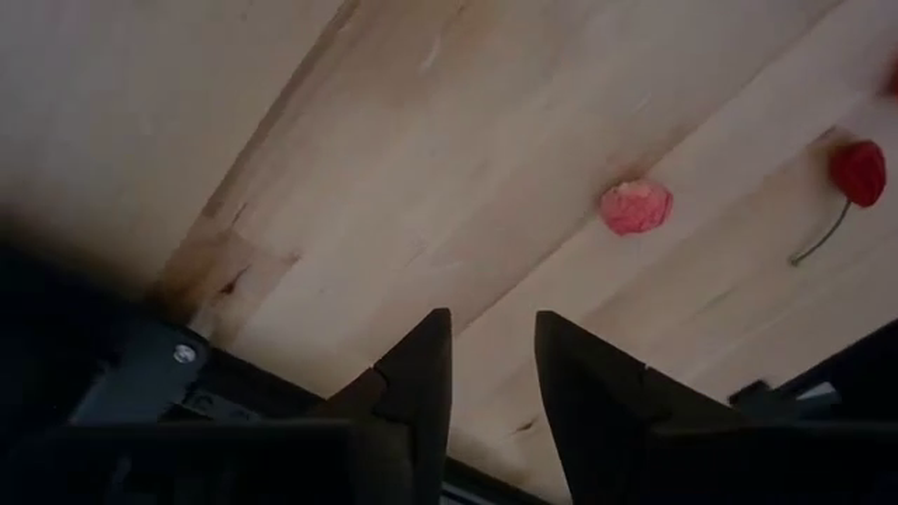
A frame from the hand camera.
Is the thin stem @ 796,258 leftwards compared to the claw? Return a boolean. false
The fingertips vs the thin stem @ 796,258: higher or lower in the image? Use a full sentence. The fingertips are lower in the image.
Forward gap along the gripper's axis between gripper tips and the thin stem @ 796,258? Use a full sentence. Depth-wise, along the approach, the thin stem @ 796,258 lies in front of the fingers by 128 millimetres.
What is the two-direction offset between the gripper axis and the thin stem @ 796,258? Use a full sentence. It's 172 millimetres right and 27 millimetres down in the gripper's frame.
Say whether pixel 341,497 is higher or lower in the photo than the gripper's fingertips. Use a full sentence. Pixel 341,497 is lower in the photo.
